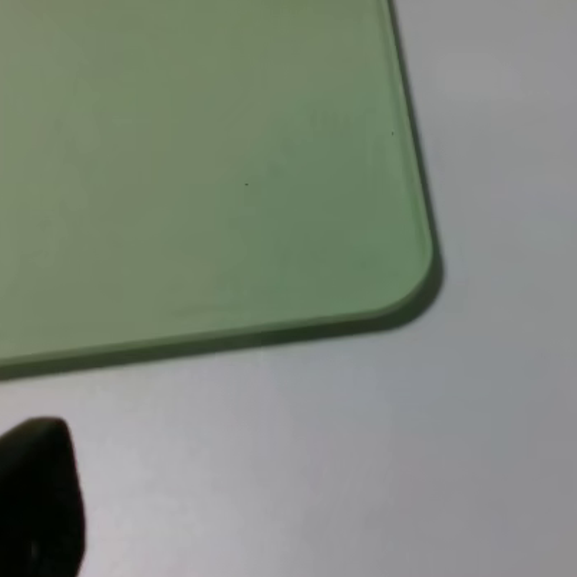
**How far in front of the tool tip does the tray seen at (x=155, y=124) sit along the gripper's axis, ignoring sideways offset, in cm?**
33.7 centimetres

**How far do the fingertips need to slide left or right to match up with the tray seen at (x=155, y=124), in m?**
0.130 metres to the left

